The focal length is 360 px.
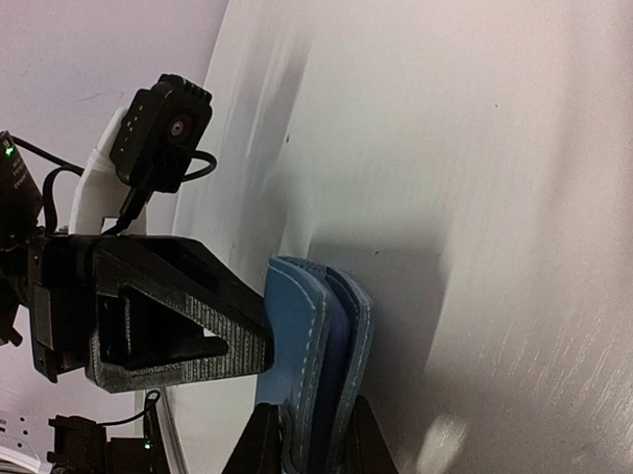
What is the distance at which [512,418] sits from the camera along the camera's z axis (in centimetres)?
6.3

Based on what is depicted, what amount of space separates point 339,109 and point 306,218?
4.7cm

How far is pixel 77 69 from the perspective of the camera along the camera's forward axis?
1.243ft

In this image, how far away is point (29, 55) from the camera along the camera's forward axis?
0.338 meters

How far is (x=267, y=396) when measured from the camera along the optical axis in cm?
10.8

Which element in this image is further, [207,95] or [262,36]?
[262,36]

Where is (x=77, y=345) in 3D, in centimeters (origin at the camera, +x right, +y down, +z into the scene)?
(-10.1, 4.7, 12.5)

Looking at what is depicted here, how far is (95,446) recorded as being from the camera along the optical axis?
0.324m

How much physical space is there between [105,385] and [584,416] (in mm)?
160

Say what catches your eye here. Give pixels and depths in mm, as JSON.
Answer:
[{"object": "card holder", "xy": [315, 360], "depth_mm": 82}]

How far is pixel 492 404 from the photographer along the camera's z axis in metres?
0.068

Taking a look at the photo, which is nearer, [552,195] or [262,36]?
[552,195]

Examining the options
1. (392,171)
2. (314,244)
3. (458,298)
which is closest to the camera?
(458,298)

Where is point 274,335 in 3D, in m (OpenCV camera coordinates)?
(-0.014, 0.032, 0.114)

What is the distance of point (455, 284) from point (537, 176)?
3.3 cm

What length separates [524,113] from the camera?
0.228 ft

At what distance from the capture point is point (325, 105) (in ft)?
0.487

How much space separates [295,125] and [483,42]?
10.8 centimetres
